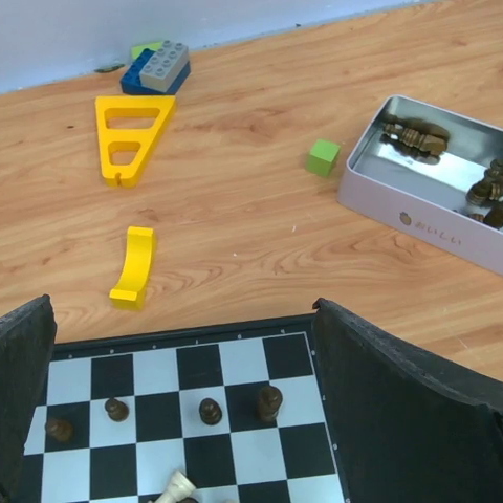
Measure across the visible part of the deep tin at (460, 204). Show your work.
Physical size ≈ 12.8 cm
Edge pixels: (444, 250), (489, 125)
Size in pixels = sqrt((489 - 444)^2 + (250 - 125)^2) = 133 px
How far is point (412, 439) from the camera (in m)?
0.09
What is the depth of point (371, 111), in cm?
50.9
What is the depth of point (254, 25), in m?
0.60
